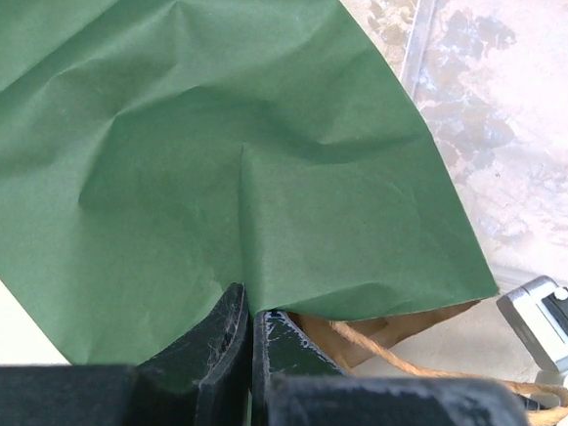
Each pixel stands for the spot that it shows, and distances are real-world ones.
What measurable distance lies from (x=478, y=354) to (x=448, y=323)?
3.6cm

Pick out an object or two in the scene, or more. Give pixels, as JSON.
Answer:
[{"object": "paper bag", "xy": [179, 149]}]

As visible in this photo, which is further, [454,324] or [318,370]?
[454,324]

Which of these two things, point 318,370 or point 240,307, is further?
point 240,307

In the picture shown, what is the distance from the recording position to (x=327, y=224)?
13.4 centimetres

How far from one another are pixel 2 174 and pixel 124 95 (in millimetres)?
82

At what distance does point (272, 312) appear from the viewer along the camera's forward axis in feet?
0.374

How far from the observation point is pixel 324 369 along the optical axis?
7.8 cm

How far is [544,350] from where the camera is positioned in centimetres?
19.3

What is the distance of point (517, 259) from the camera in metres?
0.349

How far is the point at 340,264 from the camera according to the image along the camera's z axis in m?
0.125

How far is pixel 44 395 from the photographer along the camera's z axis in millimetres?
31

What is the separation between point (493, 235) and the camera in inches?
13.73

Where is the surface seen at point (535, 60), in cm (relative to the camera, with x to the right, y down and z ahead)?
(21.3, -13.0, 36.1)

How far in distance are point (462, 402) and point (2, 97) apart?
293 millimetres

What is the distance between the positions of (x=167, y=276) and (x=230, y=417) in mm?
106

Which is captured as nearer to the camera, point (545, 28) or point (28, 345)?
point (28, 345)

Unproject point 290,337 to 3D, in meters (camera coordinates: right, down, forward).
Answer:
(0.002, 0.028, 0.094)
